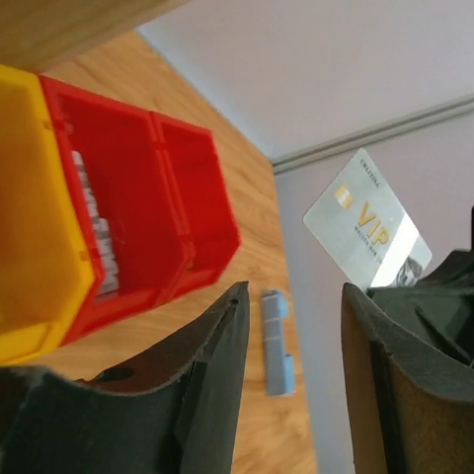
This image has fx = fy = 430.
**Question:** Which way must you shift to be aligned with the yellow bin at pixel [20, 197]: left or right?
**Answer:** Left, no doubt.

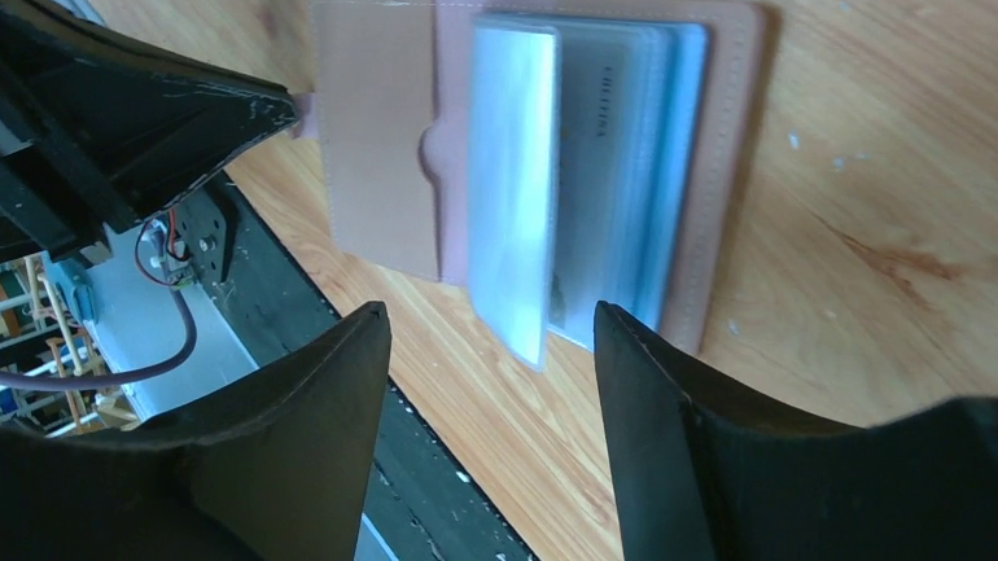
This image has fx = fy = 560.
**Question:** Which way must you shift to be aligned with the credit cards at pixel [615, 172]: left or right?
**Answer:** Right, no doubt.

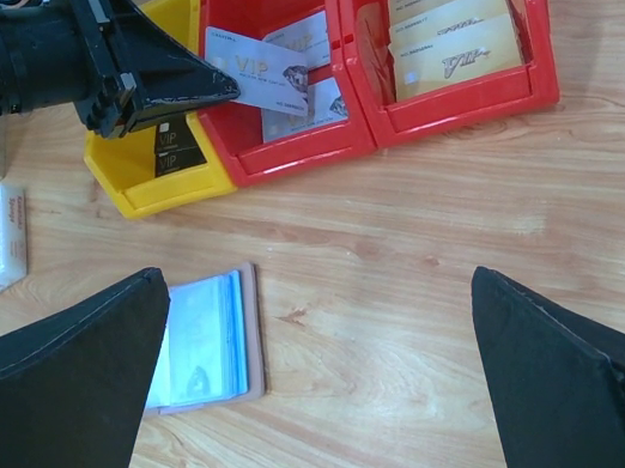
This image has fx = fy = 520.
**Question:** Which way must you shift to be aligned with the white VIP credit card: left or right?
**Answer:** Left, no doubt.

